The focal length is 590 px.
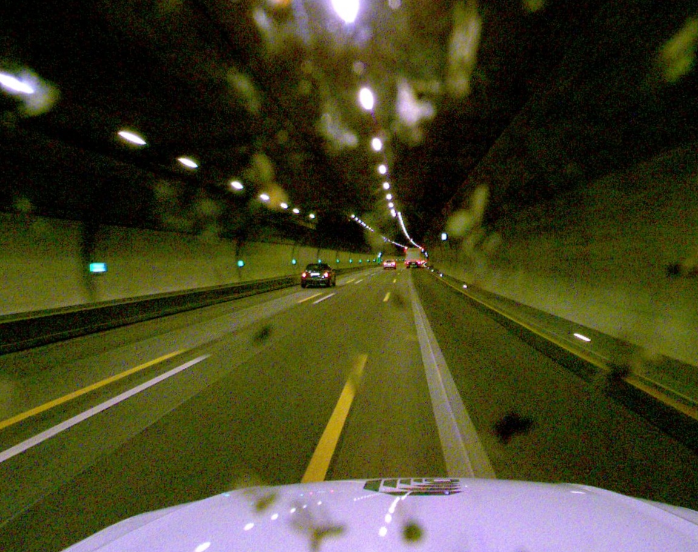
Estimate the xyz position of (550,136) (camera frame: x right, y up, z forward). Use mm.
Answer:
(4502, 3053, 12587)

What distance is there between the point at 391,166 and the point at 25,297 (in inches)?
496

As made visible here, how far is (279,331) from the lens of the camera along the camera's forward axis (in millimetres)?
13111

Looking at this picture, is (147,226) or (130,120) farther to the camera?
(147,226)

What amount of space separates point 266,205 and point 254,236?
9.30 meters

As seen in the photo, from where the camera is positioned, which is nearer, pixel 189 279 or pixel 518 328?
pixel 518 328

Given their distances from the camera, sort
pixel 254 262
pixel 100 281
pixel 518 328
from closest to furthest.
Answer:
1. pixel 518 328
2. pixel 100 281
3. pixel 254 262

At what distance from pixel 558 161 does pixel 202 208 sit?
23006 mm

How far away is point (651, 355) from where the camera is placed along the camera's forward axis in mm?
8112

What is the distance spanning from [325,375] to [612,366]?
392 centimetres

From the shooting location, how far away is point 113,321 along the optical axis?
572 inches

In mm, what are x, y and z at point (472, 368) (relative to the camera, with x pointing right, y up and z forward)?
(1742, -1270, 8108)

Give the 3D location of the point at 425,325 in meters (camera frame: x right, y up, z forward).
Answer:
(1.83, -1.14, 13.80)

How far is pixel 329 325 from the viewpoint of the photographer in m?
14.3

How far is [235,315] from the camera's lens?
697 inches

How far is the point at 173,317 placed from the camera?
17.3 metres

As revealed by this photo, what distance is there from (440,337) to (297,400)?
5.35m

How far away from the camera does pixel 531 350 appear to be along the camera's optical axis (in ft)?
31.5

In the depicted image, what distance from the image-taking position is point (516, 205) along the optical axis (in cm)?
1917

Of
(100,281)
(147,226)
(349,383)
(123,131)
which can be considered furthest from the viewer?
(147,226)

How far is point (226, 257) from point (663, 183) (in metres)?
33.9

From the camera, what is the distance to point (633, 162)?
30.5 ft

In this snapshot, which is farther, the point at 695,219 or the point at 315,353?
the point at 315,353
